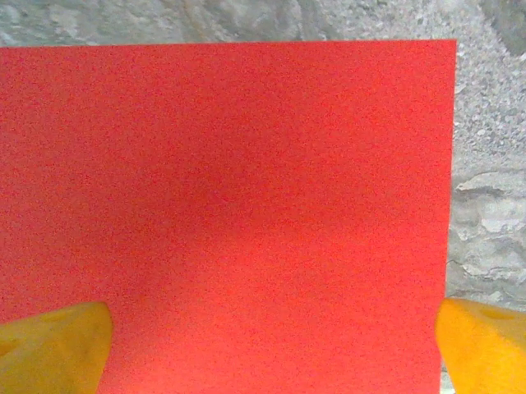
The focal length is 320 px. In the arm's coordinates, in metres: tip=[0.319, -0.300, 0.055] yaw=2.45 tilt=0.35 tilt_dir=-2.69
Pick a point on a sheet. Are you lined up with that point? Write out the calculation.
Sheet: pixel (230, 205)
Going straight down, the gripper lands at: (257, 273)
Error right in the image ~ -0.010 m
Error up in the image ~ 0.028 m
Image right, in the arm's axes = (cos(yaw), sin(yaw)) = (cos(2.45), sin(2.45)) = (-0.770, 0.638)
Image up, in the arm's axes = (-sin(yaw), cos(yaw)) = (-0.638, -0.770)
Move = error right * image right + error up * image up = -0.010 * (-0.770, 0.638) + 0.028 * (-0.638, -0.770) = (-0.010, -0.028) m
New position = tip + move = (0.319, -0.300) + (-0.010, -0.028) = (0.309, -0.328) m
Length of the move = sqrt((-0.010)**2 + (-0.028)**2) = 0.030 m
Lined up (within 0.02 m)? 0.030 >= 0.02, so no
